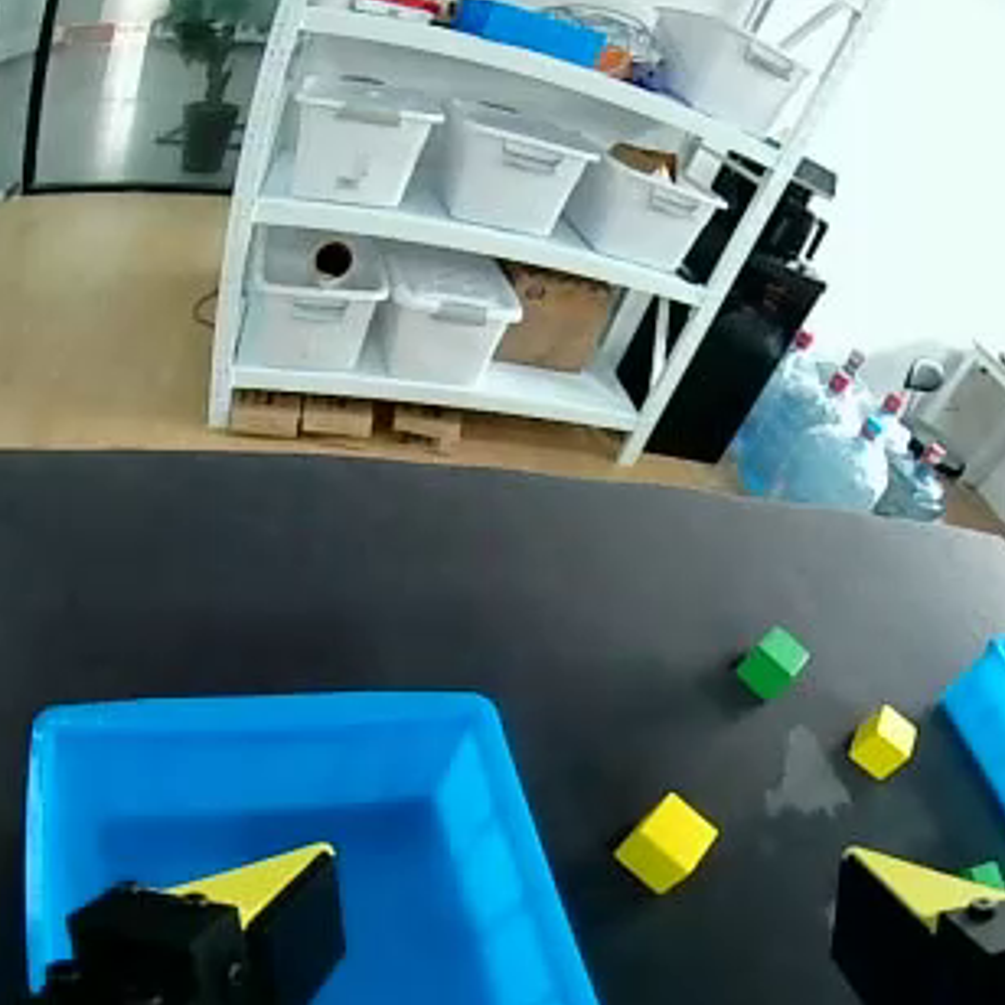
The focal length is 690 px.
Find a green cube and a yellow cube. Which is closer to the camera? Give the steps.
Green cube: pixel (774, 660), depth ≈ 40.5 cm
Yellow cube: pixel (673, 836), depth ≈ 29.5 cm
Compare the depths: 29.5 < 40.5
Closer to the camera: yellow cube
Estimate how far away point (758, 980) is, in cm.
28.8
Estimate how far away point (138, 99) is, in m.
1.718
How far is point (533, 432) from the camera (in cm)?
181.1
